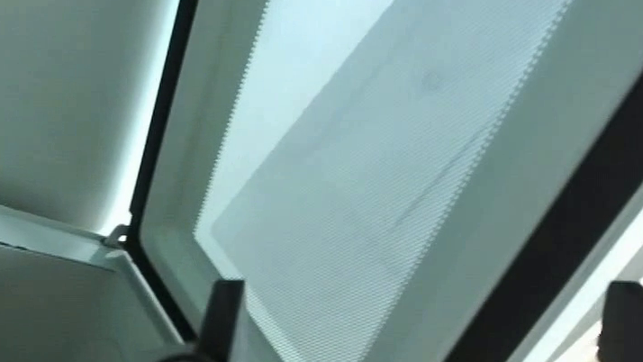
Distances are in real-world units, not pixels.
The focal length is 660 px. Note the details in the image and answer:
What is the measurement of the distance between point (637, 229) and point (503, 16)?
90mm

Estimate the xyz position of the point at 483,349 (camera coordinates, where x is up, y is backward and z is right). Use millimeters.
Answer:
(-66, -255, 63)

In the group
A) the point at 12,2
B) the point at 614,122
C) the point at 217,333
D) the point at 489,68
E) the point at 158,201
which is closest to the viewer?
the point at 217,333

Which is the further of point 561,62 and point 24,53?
point 24,53

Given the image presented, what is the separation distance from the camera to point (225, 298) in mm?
140

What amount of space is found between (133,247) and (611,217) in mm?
339

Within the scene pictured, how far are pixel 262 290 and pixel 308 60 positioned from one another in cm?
13.1

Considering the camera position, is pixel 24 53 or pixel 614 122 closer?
pixel 614 122

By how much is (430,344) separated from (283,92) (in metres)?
0.15

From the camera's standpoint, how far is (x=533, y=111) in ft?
0.79

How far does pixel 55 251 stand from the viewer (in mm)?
423

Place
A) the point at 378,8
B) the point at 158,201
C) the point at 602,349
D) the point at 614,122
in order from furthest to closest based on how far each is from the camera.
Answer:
the point at 158,201, the point at 378,8, the point at 614,122, the point at 602,349

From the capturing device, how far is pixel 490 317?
252 millimetres

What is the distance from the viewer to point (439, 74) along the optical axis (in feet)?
0.91

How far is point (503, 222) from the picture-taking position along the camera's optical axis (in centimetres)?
24.7

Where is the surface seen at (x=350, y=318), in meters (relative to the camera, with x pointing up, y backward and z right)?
(-0.067, -0.319, 0.014)

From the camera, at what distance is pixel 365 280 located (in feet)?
1.02

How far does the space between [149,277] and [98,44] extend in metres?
0.16

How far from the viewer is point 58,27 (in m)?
0.39

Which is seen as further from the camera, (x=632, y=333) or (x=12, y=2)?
(x=12, y=2)

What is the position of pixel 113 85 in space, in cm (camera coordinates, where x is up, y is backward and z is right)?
(6.2, -42.9, -13.5)

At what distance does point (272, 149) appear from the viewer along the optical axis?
0.36 meters

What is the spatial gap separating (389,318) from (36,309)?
10.37 inches
